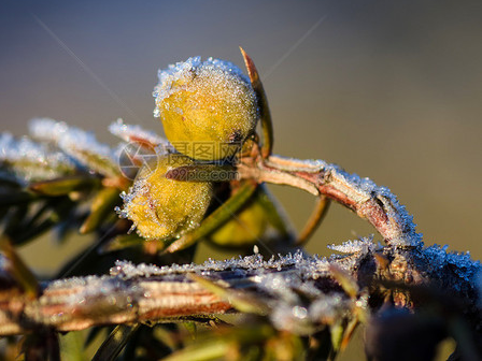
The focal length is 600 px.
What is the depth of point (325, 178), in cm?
3.9
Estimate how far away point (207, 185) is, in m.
0.039
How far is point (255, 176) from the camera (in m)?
0.041
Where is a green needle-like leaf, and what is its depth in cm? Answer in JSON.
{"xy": [215, 217], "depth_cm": 4.0}
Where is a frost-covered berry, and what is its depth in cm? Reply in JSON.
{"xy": [206, 107], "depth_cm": 3.8}
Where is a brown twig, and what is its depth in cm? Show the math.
Pixel: (338, 192)
Opposite edges: (243, 158), (420, 235)
Size in pixels = sqrt((420 - 243)^2 + (235 - 158)^2) = 193 px
True size ≈ 1.2 cm
Distance = focal length * true size / size in pixels = 600 * 1.2 / 193 = 3.7 cm
